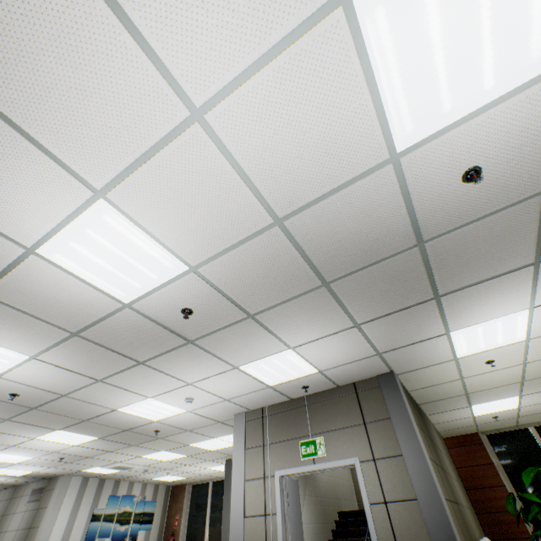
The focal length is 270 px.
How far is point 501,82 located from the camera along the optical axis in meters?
1.68

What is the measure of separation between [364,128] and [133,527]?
15.6 meters

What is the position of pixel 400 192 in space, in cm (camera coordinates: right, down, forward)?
(105, -63, 219)

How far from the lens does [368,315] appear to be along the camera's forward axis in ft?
11.3

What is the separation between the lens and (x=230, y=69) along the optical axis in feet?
5.13

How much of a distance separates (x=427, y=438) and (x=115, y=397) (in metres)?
5.82

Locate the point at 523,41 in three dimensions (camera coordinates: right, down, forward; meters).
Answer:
(1.44, -1.30, 1.54)

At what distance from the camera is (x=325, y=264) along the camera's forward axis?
8.98 ft

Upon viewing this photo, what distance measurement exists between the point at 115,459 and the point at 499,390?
1052 cm

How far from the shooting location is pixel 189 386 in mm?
4734

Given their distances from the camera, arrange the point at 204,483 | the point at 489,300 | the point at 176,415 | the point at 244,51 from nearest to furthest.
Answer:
the point at 244,51 → the point at 489,300 → the point at 176,415 → the point at 204,483

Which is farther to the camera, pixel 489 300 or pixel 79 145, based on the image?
pixel 489 300

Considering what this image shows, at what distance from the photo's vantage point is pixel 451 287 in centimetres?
312

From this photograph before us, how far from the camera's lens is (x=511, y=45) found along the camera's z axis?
1.55m

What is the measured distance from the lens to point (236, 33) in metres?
1.45

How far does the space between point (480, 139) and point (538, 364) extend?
16.7 ft

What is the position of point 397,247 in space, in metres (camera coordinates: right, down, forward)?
(1.23, -0.23, 2.62)

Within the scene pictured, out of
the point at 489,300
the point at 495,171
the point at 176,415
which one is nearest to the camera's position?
the point at 495,171

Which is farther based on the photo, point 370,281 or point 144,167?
point 370,281

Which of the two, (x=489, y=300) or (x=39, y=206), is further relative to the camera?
(x=489, y=300)

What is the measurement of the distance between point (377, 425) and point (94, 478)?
11.8 meters

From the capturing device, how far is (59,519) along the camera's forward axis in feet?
29.9

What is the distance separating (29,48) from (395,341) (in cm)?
459
